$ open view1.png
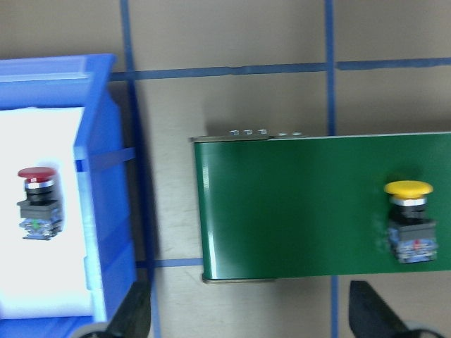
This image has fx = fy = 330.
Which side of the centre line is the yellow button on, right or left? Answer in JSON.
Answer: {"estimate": "right"}
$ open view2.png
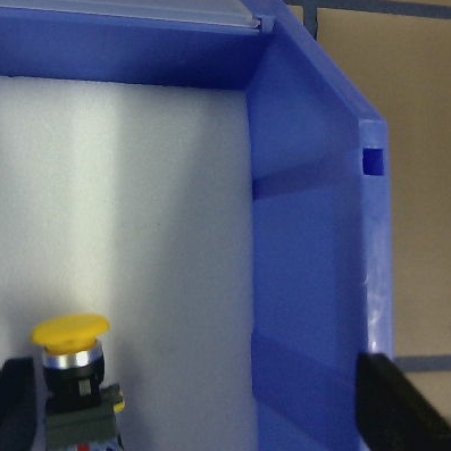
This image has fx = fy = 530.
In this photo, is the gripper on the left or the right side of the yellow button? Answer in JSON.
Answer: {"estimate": "right"}
